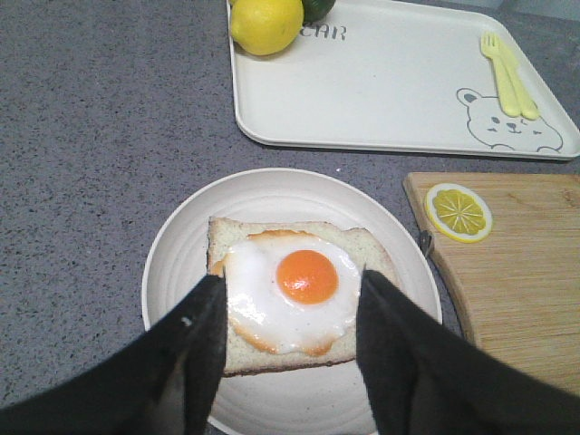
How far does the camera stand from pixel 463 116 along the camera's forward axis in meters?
0.491

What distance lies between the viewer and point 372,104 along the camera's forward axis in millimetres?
471

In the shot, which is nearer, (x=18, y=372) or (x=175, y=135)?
(x=18, y=372)

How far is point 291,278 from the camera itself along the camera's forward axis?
0.297 metres

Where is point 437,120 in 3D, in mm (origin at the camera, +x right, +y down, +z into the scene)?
(156, -83, 476)

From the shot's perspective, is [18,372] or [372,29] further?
[372,29]

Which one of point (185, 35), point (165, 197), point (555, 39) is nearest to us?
point (165, 197)

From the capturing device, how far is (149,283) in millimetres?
276

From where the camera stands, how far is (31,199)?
32.3 centimetres

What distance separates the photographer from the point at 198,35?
481mm

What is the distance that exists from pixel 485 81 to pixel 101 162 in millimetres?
443

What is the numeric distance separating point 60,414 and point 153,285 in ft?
0.750

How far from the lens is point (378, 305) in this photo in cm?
10.0

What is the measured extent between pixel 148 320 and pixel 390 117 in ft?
1.038

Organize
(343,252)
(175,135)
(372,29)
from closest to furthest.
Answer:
(343,252)
(175,135)
(372,29)

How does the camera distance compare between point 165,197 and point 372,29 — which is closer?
point 165,197

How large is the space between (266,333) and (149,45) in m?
0.326

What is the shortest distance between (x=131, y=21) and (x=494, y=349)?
0.456 m

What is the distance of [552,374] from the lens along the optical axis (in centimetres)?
31.1

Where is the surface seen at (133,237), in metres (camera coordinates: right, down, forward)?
(-0.113, 0.029, 0.322)

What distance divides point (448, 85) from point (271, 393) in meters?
0.402

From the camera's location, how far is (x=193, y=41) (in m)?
0.474

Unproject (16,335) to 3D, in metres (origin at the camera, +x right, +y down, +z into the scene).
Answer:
(-0.163, 0.082, 0.267)
